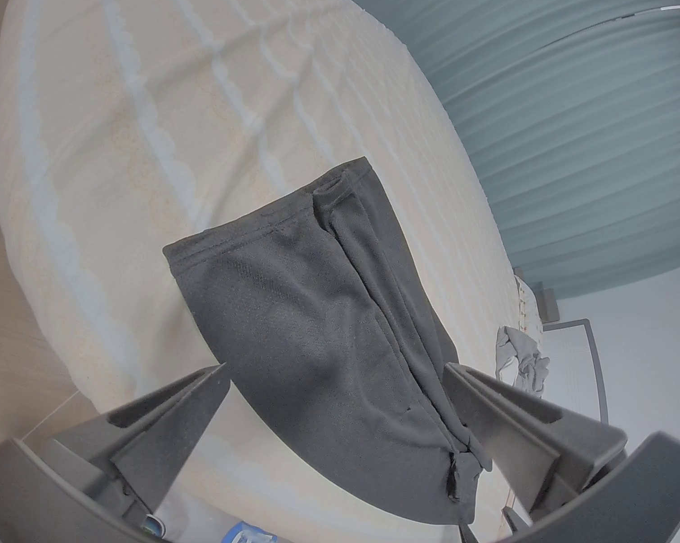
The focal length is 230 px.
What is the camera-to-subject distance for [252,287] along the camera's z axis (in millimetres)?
135

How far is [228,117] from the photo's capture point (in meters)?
0.144

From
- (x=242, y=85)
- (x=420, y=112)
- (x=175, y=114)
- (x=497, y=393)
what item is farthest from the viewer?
(x=420, y=112)

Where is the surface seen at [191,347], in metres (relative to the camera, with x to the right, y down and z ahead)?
(-0.079, 0.041, 0.109)

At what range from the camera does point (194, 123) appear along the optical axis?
12.5cm

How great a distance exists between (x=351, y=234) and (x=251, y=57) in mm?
206

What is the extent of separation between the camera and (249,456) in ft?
0.388

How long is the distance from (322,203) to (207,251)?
0.102 metres

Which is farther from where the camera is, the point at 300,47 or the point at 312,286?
the point at 300,47

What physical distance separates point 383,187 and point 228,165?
0.198 metres

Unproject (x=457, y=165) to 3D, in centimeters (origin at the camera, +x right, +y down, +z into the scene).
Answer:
(40.4, -35.5, 70.0)

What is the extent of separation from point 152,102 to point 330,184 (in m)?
0.155

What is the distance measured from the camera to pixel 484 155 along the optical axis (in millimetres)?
1254

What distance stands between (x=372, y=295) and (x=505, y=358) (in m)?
0.583

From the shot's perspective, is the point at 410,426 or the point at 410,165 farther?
the point at 410,165

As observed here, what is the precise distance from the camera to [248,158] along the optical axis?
15.2 centimetres

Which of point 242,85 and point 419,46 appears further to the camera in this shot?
point 419,46

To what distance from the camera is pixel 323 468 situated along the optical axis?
0.156m

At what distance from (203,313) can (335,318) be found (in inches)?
3.72

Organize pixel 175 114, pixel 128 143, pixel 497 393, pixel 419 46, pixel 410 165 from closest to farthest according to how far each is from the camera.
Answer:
pixel 497 393, pixel 128 143, pixel 175 114, pixel 410 165, pixel 419 46

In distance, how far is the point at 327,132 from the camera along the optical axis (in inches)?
8.93

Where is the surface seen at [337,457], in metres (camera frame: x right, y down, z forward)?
(-0.001, 0.152, 0.162)

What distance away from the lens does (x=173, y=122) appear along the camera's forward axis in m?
0.114
